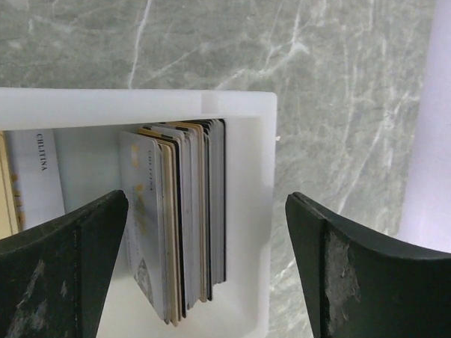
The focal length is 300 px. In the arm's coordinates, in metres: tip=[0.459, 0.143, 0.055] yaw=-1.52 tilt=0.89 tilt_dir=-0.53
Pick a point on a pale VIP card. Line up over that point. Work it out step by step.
Pale VIP card: pixel (33, 154)
Where the gripper would land: (170, 176)
Error right in the picture ≈ -0.075 m
Error up in the picture ≈ 0.022 m
Picture right, in the arm's axes = (cos(yaw), sin(yaw)) = (cos(-1.52), sin(-1.52)) = (0.051, -0.999)
Picture up, in the arm's axes = (-sin(yaw), cos(yaw)) = (0.999, 0.051)
Move = error right × picture right + error up × picture up = -0.075 × (0.051, -0.999) + 0.022 × (0.999, 0.051) = (0.018, 0.076) m
Goal = tip + move = (0.459, 0.143) + (0.018, 0.076) = (0.477, 0.219) m
Length of the move = √(0.018² + 0.076²) = 0.078 m
Lined up before the move (within 0.02 m)? 0.078 ≥ 0.02, so no
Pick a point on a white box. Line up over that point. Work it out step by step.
White box: pixel (90, 117)
Where the gripper would land: (170, 176)
Error right in the picture ≈ -0.061 m
Error up in the picture ≈ 0.041 m
Picture right, in the arm's axes = (cos(yaw), sin(yaw)) = (cos(-1.52), sin(-1.52)) = (0.051, -0.999)
Picture up, in the arm's axes = (-sin(yaw), cos(yaw)) = (0.999, 0.051)
Move = error right × picture right + error up × picture up = -0.061 × (0.051, -0.999) + 0.041 × (0.999, 0.051) = (0.038, 0.063) m
Goal = tip + move = (0.459, 0.143) + (0.038, 0.063) = (0.497, 0.206) m
Length of the move = √(0.038² + 0.063²) = 0.074 m
Lined up before the move (within 0.02 m)? 0.074 ≥ 0.02, so no
